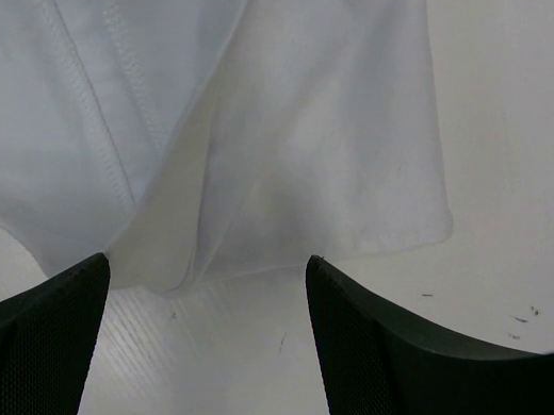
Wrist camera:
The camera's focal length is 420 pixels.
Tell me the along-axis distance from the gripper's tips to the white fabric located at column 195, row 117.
approx. 3.2 in
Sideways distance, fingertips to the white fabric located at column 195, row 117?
0.3 in to the left
